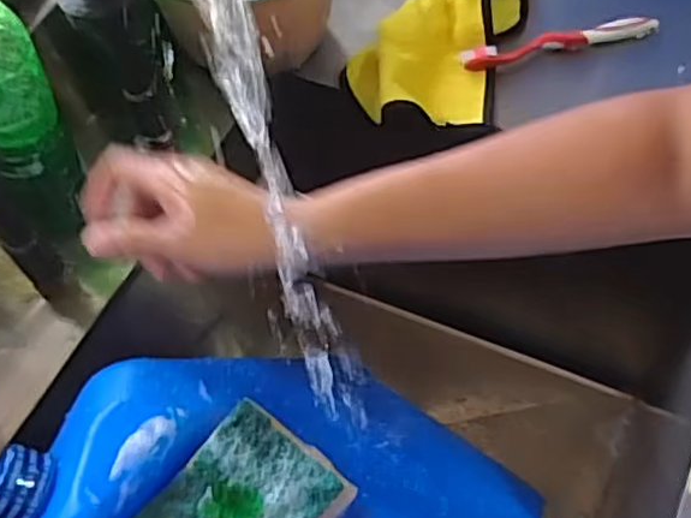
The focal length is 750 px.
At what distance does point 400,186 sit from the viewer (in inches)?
16.49

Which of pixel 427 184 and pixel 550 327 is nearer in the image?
pixel 427 184

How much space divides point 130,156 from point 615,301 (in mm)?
527

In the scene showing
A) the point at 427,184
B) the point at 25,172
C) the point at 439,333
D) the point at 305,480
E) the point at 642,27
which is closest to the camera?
the point at 305,480

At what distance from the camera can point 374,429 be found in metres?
0.514

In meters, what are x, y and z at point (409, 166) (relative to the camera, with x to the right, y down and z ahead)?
(0.037, -0.051, 0.429)

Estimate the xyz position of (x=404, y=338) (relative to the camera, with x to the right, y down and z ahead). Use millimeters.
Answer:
(74, 98, 905)

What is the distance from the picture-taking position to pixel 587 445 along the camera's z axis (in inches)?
32.22

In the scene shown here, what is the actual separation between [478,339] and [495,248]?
0.482 meters

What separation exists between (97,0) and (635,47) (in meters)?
0.454

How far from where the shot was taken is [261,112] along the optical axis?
29.1 cm

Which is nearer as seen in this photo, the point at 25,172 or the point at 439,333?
the point at 25,172

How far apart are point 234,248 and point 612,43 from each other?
0.436m

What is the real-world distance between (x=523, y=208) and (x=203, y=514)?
237 millimetres

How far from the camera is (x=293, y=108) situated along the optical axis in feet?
2.213

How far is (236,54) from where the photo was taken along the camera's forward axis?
280mm

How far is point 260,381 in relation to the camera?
1.567ft

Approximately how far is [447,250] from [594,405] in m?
0.494

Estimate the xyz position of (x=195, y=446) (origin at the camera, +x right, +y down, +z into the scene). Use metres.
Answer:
(-0.079, 0.101, 0.400)

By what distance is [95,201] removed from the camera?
44.6 centimetres

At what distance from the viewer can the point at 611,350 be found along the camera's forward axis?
809mm

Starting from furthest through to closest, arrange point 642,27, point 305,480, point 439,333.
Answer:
point 439,333
point 642,27
point 305,480

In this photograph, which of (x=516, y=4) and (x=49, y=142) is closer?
(x=49, y=142)
